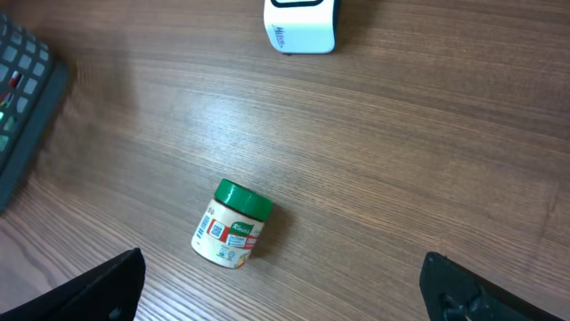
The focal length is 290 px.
Give the position of the barcode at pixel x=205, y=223 in the camera frame (x right, y down, z forward), in m.

(-0.082, 0.068, 0.308)

Tell me the x, y and z of the green lid as seen from the camera, in m, with x right, y down, z forward.

(-0.050, 0.038, 0.303)

